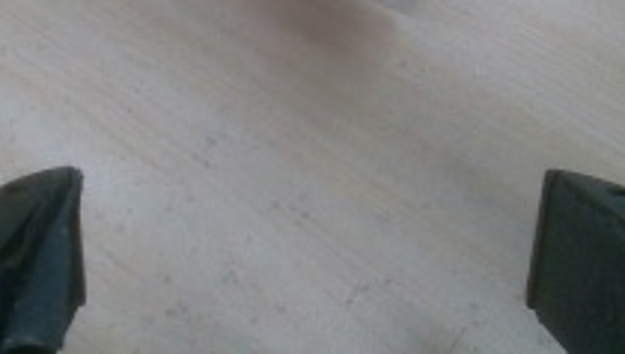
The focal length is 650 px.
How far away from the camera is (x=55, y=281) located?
7.9 centimetres

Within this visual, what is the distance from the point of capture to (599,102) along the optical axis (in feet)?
0.54

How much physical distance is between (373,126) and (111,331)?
7.5 cm

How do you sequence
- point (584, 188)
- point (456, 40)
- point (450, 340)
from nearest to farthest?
1. point (584, 188)
2. point (450, 340)
3. point (456, 40)

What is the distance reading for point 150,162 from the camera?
0.472 feet

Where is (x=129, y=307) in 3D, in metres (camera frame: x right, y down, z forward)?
(-0.037, 0.026, 0.128)

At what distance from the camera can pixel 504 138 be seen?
0.16m

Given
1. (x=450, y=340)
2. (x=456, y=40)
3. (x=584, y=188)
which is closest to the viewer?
(x=584, y=188)

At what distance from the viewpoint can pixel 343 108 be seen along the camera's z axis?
156 mm

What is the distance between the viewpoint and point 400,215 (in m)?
0.14

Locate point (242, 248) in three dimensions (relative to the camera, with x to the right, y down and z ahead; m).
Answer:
(-0.015, 0.015, 0.137)

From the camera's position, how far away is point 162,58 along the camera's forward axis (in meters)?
0.16

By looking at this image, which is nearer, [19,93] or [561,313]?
[561,313]

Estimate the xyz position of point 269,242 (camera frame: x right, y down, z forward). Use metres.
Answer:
(-0.010, 0.014, 0.138)

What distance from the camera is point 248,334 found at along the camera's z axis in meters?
0.13

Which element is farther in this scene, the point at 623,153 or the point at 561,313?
the point at 623,153

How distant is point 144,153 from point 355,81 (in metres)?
0.05

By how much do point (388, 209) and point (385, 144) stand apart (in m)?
0.02

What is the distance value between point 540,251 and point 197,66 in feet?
0.30

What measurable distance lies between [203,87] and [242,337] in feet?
0.20

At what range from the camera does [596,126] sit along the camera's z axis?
0.16 meters

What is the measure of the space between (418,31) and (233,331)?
0.09 m

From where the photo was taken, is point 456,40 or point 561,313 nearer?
point 561,313
